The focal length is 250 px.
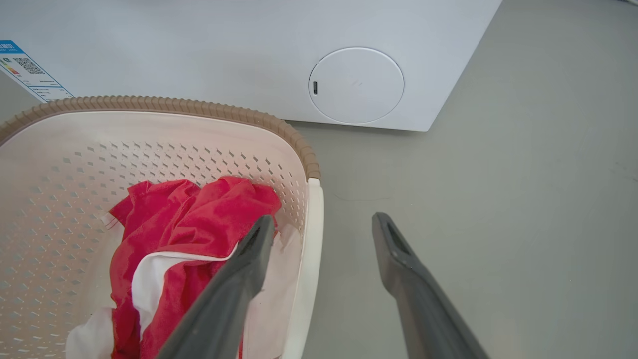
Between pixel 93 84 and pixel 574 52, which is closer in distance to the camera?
pixel 93 84

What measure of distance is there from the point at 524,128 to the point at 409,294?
470 mm

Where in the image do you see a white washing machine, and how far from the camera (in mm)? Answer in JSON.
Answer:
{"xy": [199, 50], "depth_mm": 296}

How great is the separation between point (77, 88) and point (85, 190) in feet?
0.88

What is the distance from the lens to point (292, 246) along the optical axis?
244 millimetres

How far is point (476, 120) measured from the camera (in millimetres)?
402

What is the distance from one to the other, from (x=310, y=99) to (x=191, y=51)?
6.28 inches

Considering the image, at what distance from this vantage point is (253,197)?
9.18 inches

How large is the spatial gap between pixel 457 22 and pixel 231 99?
11.68 inches

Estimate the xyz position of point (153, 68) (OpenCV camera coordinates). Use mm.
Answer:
(-225, -177, 326)

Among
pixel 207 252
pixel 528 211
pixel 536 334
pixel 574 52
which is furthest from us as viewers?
pixel 574 52

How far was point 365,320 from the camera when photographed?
0.845 feet

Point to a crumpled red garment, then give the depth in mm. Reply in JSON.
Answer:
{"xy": [199, 219], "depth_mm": 209}

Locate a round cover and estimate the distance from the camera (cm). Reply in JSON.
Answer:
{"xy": [355, 86], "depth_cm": 32.1}

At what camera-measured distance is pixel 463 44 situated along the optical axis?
0.844 ft

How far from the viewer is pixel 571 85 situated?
442 mm

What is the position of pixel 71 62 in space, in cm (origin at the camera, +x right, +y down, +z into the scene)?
(-35.7, -19.5, 33.2)

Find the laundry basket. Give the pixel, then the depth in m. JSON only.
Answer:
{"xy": [149, 104], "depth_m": 0.212}

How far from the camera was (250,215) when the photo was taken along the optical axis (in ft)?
0.72

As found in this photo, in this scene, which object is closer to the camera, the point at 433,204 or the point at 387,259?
the point at 387,259

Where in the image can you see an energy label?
[29, 72]

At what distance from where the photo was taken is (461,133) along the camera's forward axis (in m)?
0.39
